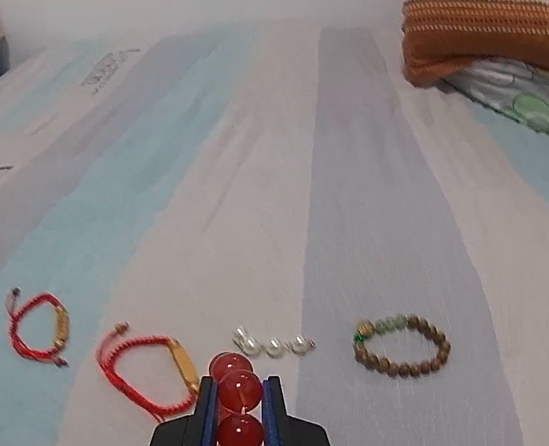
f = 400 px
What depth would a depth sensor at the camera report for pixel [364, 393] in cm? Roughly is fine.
Looks like 23cm.
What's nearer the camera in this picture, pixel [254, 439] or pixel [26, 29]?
Pixel [254, 439] is closest.
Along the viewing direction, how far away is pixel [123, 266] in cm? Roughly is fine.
33cm or so.
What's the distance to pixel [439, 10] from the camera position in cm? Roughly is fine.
Estimated at 64cm.
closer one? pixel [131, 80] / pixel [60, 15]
That would be pixel [131, 80].
